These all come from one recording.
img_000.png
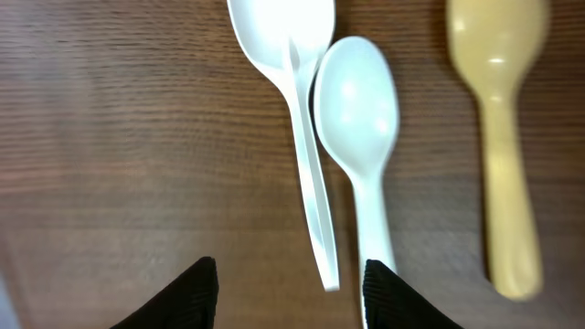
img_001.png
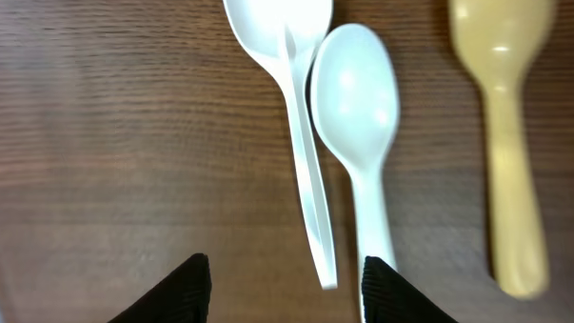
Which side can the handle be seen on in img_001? right
